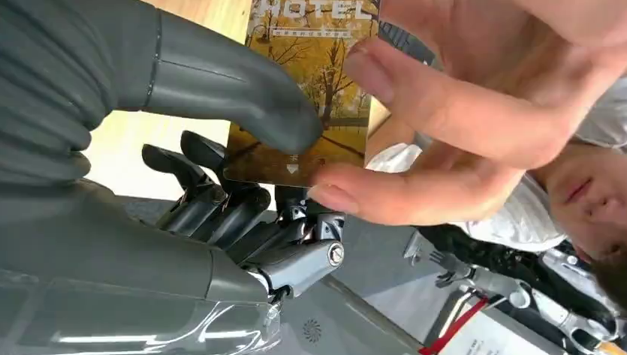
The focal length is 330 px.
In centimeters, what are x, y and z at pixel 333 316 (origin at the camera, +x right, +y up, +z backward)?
(8.2, -56.0, -129.8)

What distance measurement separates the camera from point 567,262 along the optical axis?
5.073ft

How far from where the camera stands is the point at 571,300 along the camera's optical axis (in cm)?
138.2

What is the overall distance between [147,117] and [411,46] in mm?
417

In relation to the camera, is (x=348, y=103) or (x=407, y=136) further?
(x=407, y=136)

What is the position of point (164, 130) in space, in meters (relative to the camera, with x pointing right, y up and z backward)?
(-0.145, 0.045, -0.317)

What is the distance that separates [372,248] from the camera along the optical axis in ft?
8.539

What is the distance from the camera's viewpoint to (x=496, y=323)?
200.14 inches

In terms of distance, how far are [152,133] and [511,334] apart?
6164 mm

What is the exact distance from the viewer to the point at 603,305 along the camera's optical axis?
134.0 cm

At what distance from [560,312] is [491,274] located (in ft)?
0.946

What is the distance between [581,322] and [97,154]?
1.722 m

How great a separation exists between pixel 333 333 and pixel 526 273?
98.8cm

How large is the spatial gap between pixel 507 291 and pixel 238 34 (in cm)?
160.9

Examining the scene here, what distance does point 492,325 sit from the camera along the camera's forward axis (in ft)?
16.707

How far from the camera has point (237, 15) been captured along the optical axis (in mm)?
322

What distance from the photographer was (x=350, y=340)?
1.214 metres

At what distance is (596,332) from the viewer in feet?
4.142

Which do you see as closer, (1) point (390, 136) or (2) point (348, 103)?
(2) point (348, 103)

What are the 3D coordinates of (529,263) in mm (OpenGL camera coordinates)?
(1071, -425, -1586)
